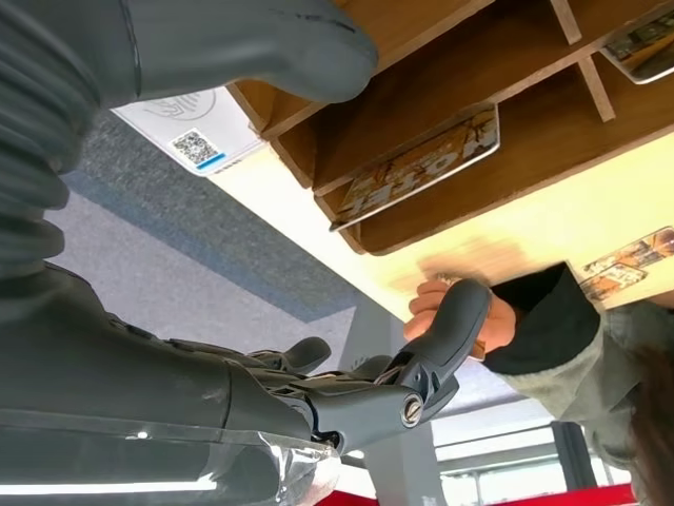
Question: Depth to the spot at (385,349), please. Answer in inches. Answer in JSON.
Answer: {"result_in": 52.7}

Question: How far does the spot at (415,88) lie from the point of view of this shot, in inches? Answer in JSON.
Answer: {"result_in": 7.4}

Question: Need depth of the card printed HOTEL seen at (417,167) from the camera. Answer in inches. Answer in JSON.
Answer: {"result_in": 6.2}

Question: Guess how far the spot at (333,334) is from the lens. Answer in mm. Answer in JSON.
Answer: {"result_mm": 2243}

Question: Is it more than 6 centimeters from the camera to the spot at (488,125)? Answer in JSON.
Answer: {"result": true}

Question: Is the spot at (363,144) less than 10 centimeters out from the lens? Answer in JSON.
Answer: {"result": false}

